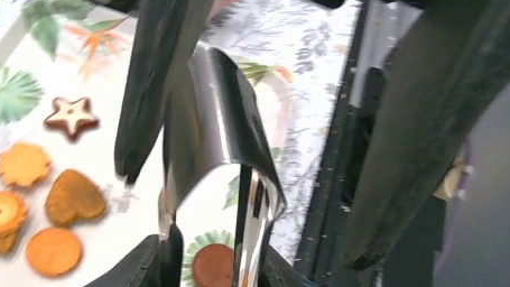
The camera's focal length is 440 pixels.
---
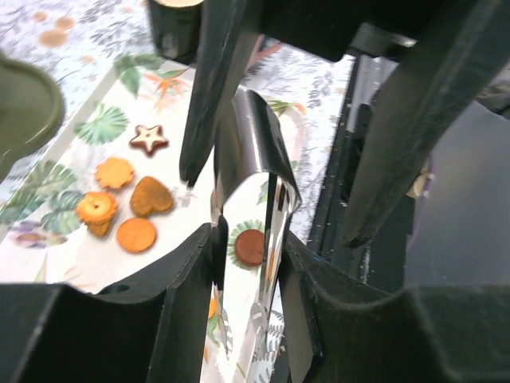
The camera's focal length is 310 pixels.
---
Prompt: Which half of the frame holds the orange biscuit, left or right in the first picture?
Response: Left.

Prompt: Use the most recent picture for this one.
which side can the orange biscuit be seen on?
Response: Left.

